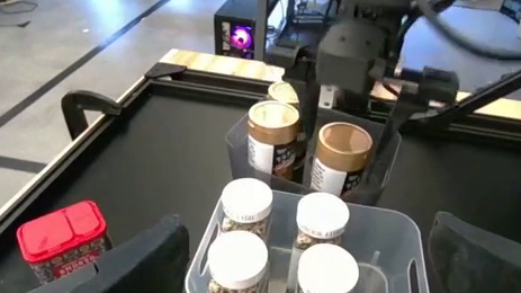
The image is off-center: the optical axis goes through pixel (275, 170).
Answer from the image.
**Question:** In inches, what are the coordinates of the jar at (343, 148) in a camera-aligned frame (x right, y down, z forward) whose origin is the gripper's fingertip point?
**Answer:** (2.4, -1.7, 10.8)

